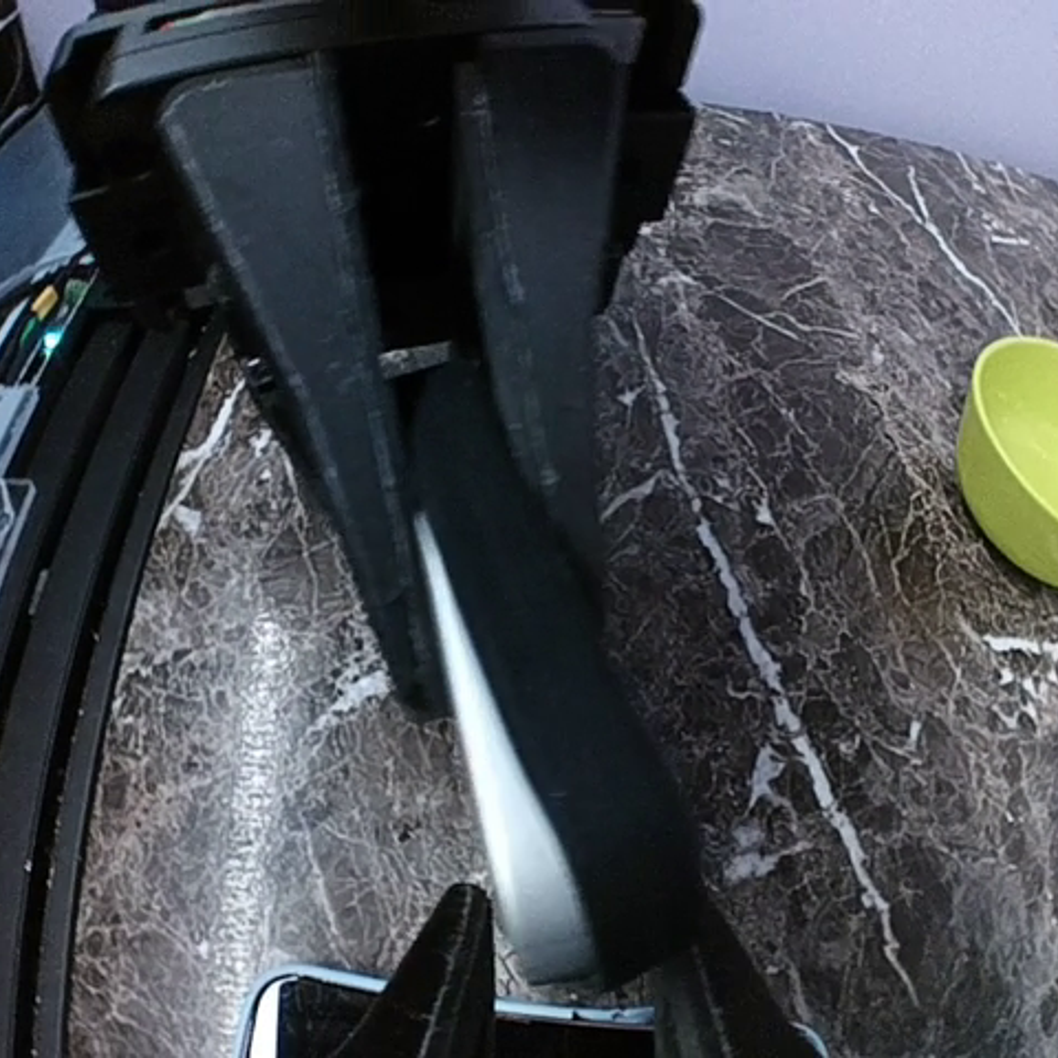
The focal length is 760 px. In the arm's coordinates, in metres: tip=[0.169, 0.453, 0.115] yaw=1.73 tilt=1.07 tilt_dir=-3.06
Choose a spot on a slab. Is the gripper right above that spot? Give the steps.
Slab: at (547, 728)
Spot straight below the gripper: (575, 915)
Gap right in the image ~ -0.008 m
Gap up in the image ~ 0.010 m
Image right, in the arm's axes = (cos(yaw), sin(yaw)) = (cos(1.73), sin(1.73)) = (-0.159, 0.987)
Image up, in the arm's axes = (-sin(yaw), cos(yaw)) = (-0.987, -0.159)
Move = gap right * image right + gap up * image up = -0.008 * (-0.159, 0.987) + 0.010 * (-0.987, -0.159) = (-0.009, -0.009) m
New position = tip + move = (0.169, 0.453) + (-0.009, -0.009) = (0.160, 0.444) m
Distance to move = sqrt((-0.009)**2 + (-0.009)**2) = 0.013 m
Lined up (within 0.02 m)? 0.013 < 0.02, so yes
